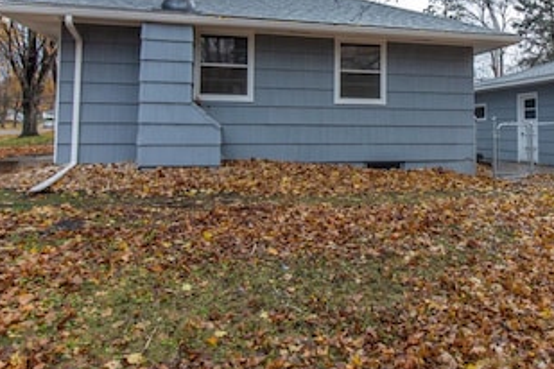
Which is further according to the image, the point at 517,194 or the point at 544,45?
the point at 544,45

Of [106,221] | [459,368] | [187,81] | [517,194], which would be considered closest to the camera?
[459,368]

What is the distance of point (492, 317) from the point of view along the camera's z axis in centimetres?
341

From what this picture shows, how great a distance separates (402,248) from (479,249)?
713 millimetres

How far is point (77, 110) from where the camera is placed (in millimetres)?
9302

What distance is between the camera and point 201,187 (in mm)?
7741

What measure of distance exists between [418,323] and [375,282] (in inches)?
26.8

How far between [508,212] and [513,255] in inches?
64.0

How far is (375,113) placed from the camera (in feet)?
31.9

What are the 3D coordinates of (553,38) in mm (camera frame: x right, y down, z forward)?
(17731, -9320, 30266)

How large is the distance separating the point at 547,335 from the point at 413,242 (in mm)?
1768

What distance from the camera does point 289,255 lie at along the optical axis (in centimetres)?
463

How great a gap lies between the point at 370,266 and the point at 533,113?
11.3 m

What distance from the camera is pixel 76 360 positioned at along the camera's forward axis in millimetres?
3201

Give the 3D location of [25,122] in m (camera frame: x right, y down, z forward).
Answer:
(-11.19, -3.07, 27.11)

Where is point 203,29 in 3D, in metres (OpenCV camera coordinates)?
(-1.21, -2.68, 9.21)

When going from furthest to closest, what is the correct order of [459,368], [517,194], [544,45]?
[544,45], [517,194], [459,368]

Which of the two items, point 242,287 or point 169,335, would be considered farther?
point 242,287

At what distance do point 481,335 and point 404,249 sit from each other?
1.52 metres

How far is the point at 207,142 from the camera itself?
8861 millimetres

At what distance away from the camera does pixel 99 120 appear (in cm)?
942

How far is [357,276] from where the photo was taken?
4.14 m

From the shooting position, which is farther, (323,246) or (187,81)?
(187,81)
